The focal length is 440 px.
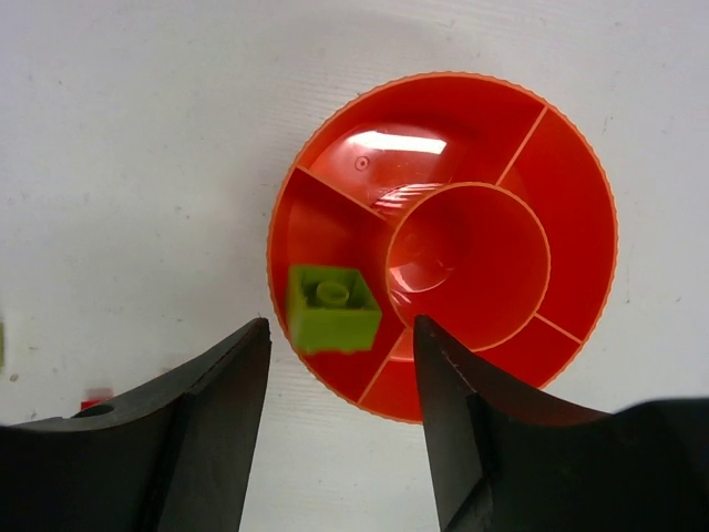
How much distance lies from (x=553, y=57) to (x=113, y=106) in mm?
261

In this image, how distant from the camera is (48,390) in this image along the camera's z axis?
269mm

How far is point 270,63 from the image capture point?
0.819ft

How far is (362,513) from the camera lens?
0.30m

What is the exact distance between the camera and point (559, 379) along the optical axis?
0.983 ft

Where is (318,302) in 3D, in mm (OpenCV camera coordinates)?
(-14, 12, 160)

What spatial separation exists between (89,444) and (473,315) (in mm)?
168

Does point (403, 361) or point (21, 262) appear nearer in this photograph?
point (403, 361)

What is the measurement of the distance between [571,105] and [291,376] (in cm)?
24.4

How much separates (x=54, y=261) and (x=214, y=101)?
0.439 ft

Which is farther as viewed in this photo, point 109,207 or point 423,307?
point 109,207

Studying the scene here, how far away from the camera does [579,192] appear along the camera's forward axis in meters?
0.19

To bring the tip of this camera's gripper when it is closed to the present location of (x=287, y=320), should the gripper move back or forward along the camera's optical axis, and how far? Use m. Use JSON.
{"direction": "forward", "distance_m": 0.023}

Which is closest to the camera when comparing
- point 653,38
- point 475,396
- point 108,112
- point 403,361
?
point 475,396

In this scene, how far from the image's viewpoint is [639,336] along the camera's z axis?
30.0 centimetres

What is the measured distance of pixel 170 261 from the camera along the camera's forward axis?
26.3cm

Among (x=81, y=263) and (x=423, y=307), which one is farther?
(x=81, y=263)

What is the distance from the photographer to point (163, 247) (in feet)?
0.86

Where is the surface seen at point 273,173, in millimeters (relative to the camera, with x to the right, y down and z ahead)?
(-50, -57, 260)

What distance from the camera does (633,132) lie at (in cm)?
27.6

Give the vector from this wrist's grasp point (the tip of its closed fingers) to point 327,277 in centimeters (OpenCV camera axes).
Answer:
(-0.6, -1.6, 2.5)

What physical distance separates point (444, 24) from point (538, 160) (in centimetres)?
11.5

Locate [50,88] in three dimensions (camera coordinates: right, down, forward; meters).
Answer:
(-0.171, -0.101, 0.241)

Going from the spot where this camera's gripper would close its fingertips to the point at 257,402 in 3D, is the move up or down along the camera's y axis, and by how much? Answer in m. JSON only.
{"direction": "down", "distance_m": 0.021}

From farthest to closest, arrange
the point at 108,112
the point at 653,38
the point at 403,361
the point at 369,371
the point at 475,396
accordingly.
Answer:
the point at 653,38
the point at 108,112
the point at 403,361
the point at 369,371
the point at 475,396

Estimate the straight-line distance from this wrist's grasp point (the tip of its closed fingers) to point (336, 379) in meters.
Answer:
0.05

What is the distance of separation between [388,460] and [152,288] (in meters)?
0.19
